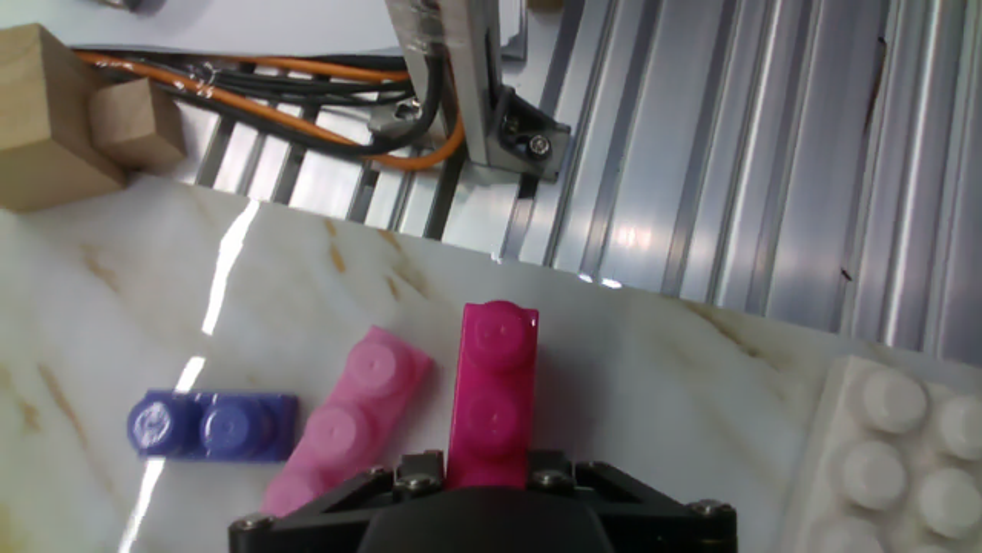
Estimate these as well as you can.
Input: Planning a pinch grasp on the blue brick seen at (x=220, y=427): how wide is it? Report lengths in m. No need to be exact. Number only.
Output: 0.03
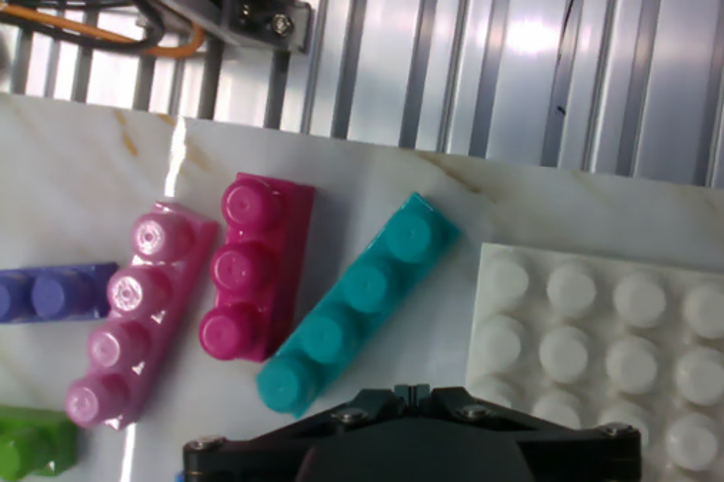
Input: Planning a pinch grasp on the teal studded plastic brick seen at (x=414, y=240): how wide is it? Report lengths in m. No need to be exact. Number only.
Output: 0.03
